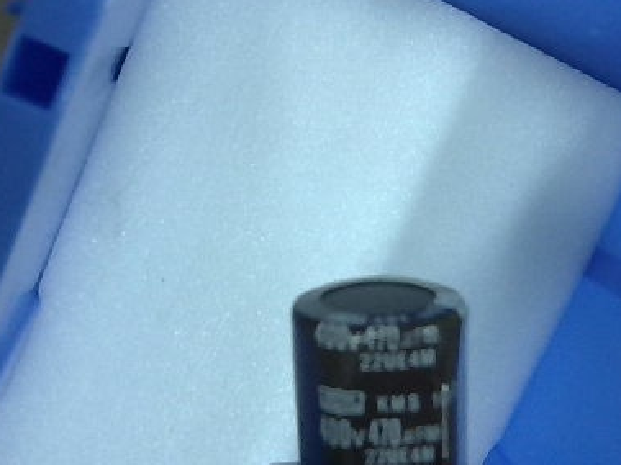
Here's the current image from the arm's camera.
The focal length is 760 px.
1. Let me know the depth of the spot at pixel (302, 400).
140 mm
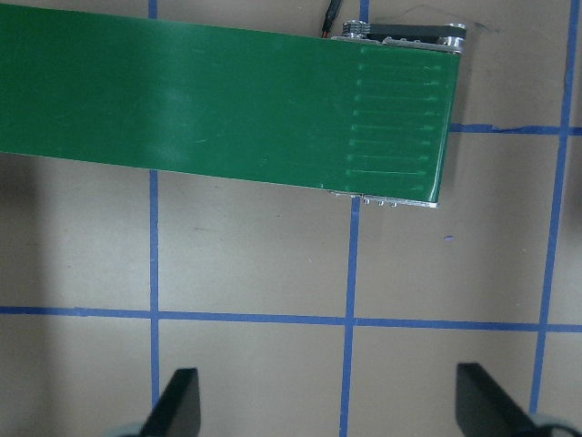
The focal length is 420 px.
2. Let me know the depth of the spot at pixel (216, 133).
432 mm
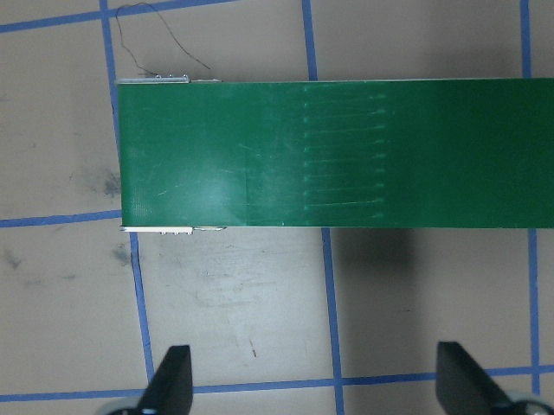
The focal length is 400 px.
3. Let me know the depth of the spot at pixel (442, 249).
482 mm
